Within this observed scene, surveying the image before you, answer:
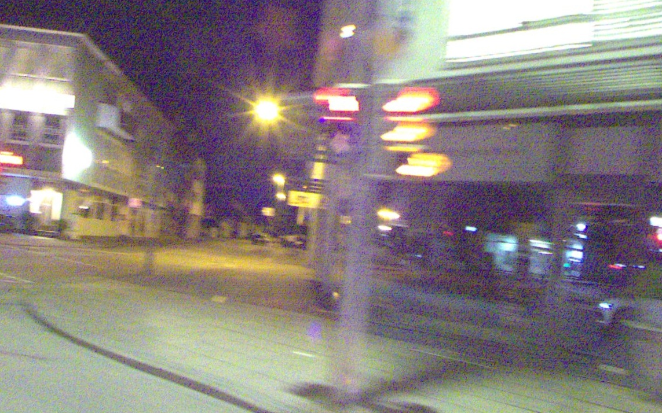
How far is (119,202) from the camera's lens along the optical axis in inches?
1597

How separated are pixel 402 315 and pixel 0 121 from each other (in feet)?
88.6

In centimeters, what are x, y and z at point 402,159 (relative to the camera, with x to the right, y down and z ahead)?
(64, -40, 521)

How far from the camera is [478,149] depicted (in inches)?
349

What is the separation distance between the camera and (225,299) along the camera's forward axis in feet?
40.6

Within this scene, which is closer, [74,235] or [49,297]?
[49,297]

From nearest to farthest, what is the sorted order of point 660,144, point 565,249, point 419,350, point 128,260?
point 660,144 < point 565,249 < point 419,350 < point 128,260

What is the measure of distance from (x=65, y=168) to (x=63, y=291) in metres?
20.1

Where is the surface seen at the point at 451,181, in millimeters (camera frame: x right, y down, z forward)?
(1864, -357, 9015)

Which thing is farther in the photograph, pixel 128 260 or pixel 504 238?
pixel 128 260

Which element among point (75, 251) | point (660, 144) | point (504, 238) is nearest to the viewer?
point (660, 144)

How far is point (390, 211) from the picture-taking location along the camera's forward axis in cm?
1013

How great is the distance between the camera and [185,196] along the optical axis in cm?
6354

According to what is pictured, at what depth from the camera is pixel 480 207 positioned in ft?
47.0

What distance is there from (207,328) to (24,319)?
2634 mm

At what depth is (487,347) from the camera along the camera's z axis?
837 cm

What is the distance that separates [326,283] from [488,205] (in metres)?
5.50

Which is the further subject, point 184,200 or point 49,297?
point 184,200

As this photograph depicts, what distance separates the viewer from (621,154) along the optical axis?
7698 millimetres

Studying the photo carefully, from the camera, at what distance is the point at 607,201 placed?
7780 mm

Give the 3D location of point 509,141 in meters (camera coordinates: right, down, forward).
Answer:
(2.60, -0.90, 8.58)

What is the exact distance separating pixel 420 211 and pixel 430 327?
24.6 feet

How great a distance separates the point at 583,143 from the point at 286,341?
4.88 m
